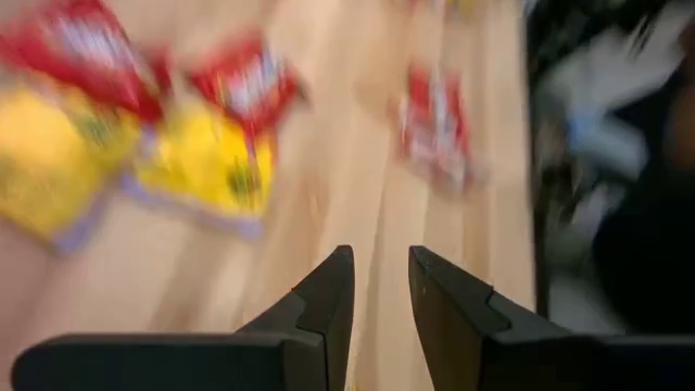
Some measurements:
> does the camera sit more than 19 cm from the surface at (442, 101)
yep
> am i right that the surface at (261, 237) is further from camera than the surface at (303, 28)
nope
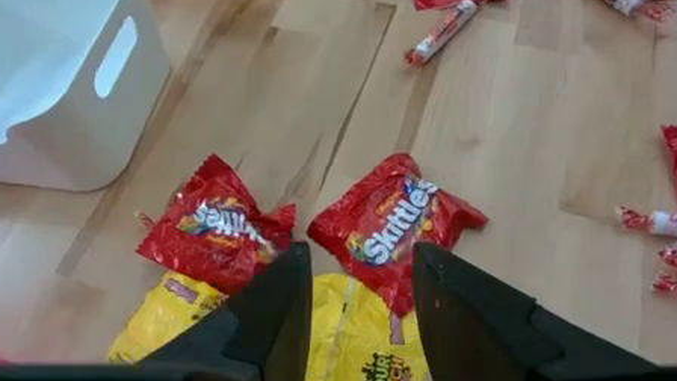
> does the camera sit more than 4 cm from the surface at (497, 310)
yep
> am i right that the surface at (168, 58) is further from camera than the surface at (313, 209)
yep
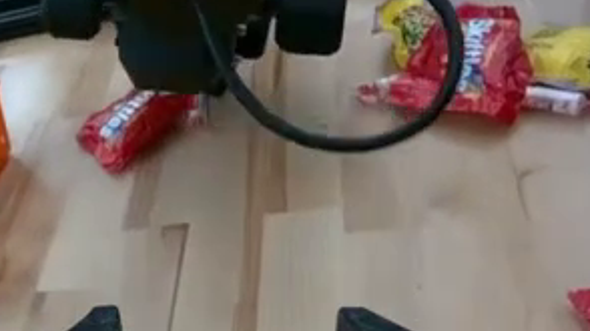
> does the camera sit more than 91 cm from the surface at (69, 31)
nope
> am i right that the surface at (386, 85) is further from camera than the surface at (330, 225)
yep
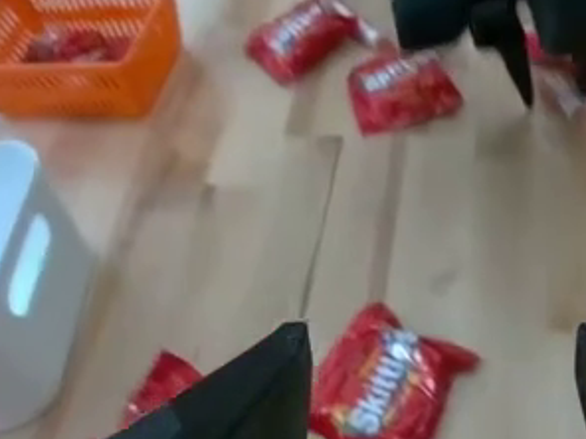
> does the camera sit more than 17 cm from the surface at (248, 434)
nope
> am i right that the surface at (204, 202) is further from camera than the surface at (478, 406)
yep
